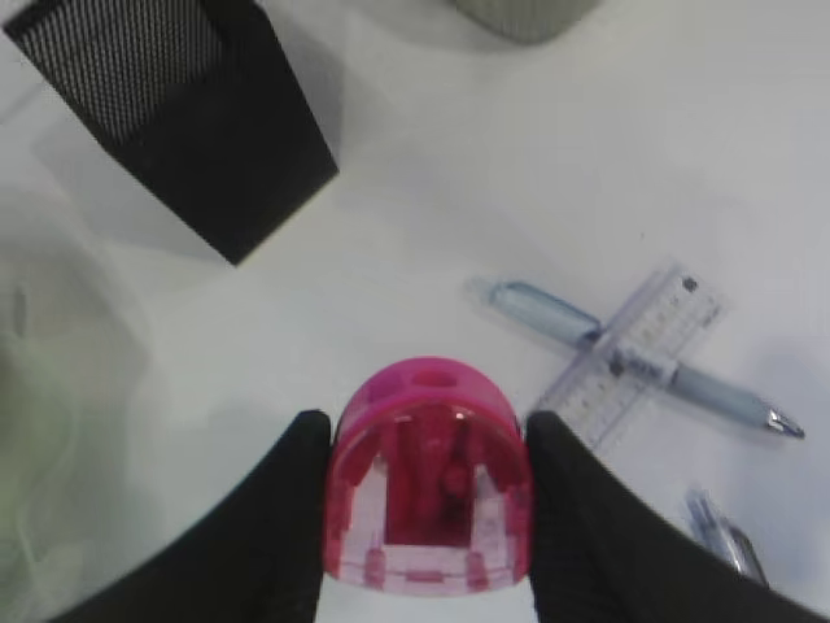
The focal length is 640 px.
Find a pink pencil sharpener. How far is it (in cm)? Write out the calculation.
Location: (431, 489)
Opposite edges: (427, 358), (427, 595)
Span in pixels = 595 - 358 = 237 px
Physical span ≈ 4.0 cm
Depth = focal length × physical span / span in pixels = 640 × 4.0 / 237 = 10.8 cm
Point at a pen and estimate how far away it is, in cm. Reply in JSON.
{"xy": [542, 312], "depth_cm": 28.4}
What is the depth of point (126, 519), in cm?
28.5
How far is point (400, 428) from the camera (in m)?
0.100
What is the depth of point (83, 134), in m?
0.344
